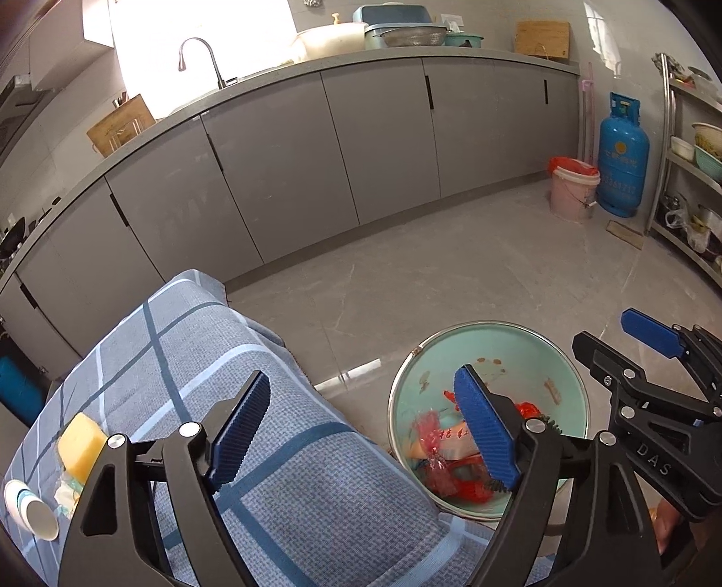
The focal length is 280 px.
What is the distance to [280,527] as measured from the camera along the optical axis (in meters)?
0.111

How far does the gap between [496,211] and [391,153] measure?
0.581 metres

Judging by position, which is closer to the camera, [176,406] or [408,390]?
[176,406]

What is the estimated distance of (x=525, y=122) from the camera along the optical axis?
1.084 meters

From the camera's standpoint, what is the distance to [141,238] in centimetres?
82.2

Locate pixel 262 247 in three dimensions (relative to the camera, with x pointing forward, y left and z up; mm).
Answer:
(1056, 387, 183)

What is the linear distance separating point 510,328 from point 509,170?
1.319 metres

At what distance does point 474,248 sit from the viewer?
1040 millimetres

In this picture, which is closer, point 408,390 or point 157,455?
point 157,455

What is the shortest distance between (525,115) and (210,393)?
163.6cm

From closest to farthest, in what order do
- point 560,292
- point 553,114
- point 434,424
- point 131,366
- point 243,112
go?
point 131,366, point 434,424, point 243,112, point 560,292, point 553,114

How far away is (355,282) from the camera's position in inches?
40.79

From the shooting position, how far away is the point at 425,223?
4.011 ft

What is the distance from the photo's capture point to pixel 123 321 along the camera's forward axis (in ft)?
0.965

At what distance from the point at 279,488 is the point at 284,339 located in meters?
0.805

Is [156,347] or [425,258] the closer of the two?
[156,347]

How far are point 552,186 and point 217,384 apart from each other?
147.6 centimetres

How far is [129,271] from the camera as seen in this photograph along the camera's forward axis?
2.836 ft

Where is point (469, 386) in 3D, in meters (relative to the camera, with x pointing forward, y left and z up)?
(0.098, -0.041, -0.035)

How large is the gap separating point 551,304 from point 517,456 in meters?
0.913

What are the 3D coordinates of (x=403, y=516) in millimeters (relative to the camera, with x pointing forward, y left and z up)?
(110, -22, -114)

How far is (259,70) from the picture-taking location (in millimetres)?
1030

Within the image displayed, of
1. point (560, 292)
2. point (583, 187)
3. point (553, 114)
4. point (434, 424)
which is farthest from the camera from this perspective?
point (553, 114)
